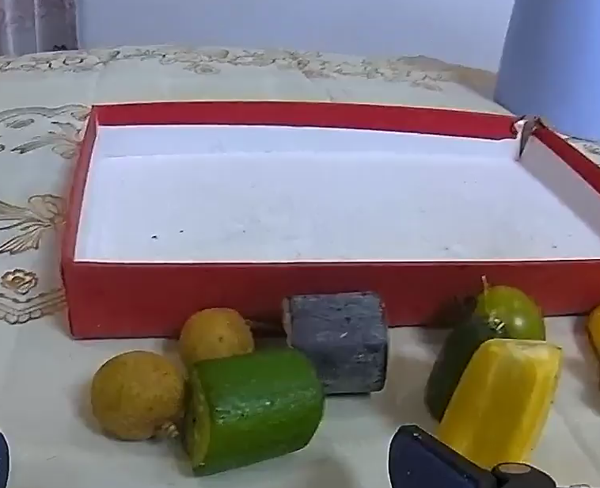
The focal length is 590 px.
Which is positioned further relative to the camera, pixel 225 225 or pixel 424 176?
pixel 424 176

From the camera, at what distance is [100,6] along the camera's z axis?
1.276 metres

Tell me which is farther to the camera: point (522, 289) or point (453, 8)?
point (453, 8)

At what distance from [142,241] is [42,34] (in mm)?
1220

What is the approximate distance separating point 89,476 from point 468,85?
24.68 inches

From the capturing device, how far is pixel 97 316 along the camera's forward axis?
0.685ft

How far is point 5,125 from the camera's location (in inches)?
16.10

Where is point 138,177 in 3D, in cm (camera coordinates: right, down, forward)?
(-9.3, -3.9, 33.6)

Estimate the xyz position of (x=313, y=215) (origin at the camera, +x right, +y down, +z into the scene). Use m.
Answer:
(0.007, -0.015, 0.318)

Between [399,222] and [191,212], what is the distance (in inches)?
4.45

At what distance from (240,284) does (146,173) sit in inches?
6.23

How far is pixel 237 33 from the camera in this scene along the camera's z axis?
127.4 cm

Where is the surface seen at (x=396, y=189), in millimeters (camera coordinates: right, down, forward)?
(60, -34, 363)

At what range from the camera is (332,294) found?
222 millimetres

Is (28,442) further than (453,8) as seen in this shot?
No

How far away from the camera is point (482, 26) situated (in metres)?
1.192

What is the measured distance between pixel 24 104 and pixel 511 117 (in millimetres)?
394

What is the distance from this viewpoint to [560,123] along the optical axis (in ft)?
1.857

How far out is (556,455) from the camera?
19.2 cm

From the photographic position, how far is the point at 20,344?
0.207 metres

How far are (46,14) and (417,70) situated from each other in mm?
982

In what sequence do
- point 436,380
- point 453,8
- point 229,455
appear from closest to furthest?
point 229,455
point 436,380
point 453,8

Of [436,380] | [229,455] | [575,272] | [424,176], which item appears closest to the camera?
[229,455]
